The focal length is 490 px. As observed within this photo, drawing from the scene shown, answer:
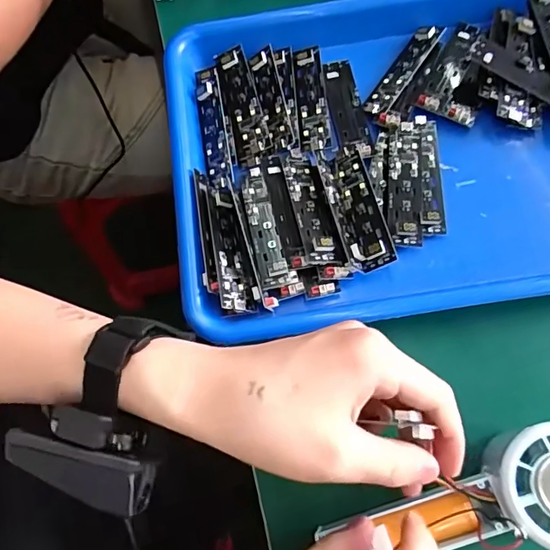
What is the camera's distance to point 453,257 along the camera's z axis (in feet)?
1.08

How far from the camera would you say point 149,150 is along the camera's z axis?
0.59 m

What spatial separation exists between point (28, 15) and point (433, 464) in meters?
0.49

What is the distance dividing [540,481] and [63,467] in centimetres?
22.4

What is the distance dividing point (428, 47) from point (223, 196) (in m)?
0.20

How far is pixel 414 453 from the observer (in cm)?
22.8

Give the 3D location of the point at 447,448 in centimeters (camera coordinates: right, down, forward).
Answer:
(8.2, 8.2, 23.2)

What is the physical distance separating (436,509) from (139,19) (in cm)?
69.5

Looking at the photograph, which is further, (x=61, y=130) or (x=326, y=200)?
(x=61, y=130)

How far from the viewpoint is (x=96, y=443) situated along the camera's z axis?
0.23m

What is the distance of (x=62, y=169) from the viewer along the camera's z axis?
60.8 cm

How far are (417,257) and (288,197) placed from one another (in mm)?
96

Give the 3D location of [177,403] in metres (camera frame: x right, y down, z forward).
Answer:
(-0.044, 0.059, 0.223)

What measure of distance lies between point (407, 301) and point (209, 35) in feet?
0.84

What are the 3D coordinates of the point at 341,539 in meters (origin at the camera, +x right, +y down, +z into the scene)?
(0.032, 0.127, 0.235)

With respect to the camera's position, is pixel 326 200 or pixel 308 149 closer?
pixel 326 200

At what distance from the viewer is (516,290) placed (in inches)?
11.54

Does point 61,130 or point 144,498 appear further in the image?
point 61,130

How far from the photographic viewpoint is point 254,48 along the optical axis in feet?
1.28

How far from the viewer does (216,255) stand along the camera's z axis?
12.44 inches

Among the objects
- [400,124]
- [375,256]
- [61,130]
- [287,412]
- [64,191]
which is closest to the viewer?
[287,412]

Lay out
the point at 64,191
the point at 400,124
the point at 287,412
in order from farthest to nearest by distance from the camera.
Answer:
the point at 64,191 → the point at 400,124 → the point at 287,412

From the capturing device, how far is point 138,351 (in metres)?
0.24
